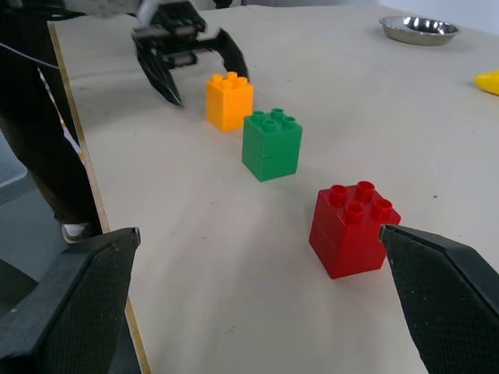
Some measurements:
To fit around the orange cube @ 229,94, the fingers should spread forty-one millimetres.
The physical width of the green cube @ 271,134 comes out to forty-three millimetres.
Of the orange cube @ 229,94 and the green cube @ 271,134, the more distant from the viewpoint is the orange cube.
